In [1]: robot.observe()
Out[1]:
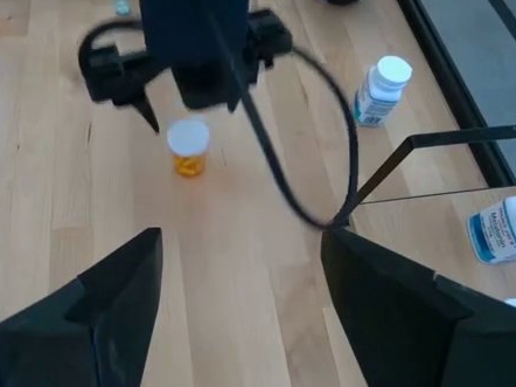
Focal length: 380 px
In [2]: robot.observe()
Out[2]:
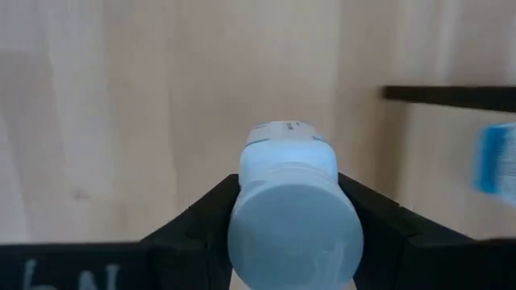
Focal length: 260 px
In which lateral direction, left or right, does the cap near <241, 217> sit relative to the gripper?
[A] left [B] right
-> A
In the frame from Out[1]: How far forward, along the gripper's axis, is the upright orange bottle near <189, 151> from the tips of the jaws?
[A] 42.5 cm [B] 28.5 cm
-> B
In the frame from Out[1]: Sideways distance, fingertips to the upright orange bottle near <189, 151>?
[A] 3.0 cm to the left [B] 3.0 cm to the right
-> A
